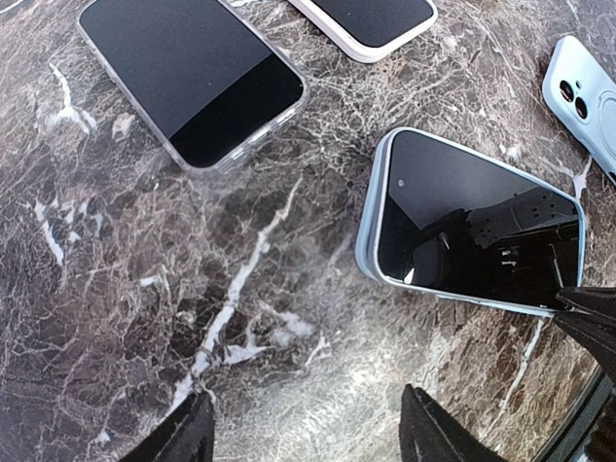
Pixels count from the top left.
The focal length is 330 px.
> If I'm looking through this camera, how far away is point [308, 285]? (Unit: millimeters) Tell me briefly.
153 mm or so.
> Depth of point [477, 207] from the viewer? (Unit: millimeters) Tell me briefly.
146 mm, roughly.
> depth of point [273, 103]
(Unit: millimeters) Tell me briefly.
Around 150 mm.
